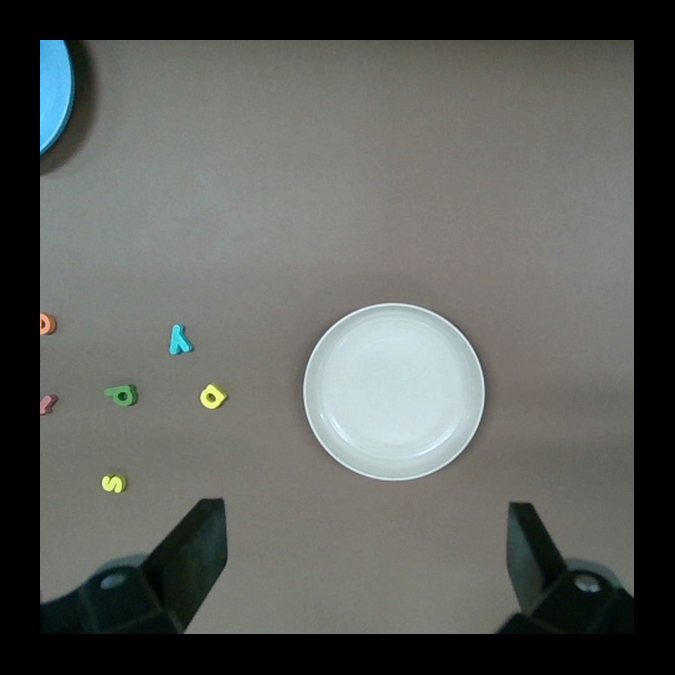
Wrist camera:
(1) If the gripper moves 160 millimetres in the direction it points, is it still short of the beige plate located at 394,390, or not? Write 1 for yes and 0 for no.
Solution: 1
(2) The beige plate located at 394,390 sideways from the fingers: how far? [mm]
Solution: 5 right
